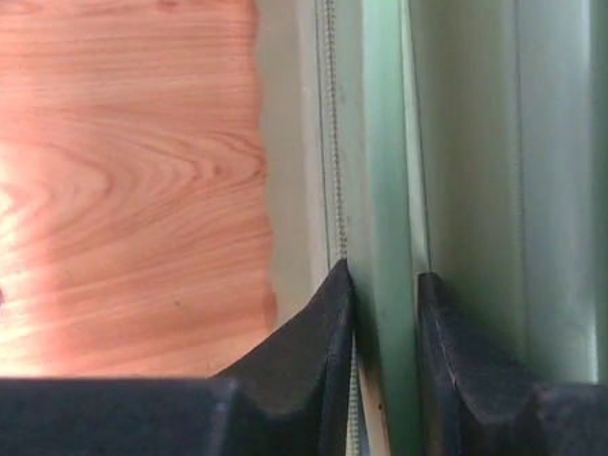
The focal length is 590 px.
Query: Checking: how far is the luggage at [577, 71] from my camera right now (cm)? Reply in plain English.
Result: In camera coordinates, the luggage at [577, 71] has a depth of 10.0 cm.
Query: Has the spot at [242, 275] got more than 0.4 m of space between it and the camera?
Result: No.
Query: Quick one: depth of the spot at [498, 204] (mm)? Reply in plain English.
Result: The depth of the spot at [498, 204] is 116 mm.
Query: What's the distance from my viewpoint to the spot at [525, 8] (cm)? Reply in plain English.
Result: The z-distance from the camera to the spot at [525, 8] is 10.6 cm.
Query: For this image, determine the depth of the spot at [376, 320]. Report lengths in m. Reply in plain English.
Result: The spot at [376, 320] appears at a camera distance of 0.110 m.
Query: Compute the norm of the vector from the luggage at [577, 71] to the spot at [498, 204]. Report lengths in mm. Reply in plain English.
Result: As the crow flies, the luggage at [577, 71] to the spot at [498, 204] is 30 mm.
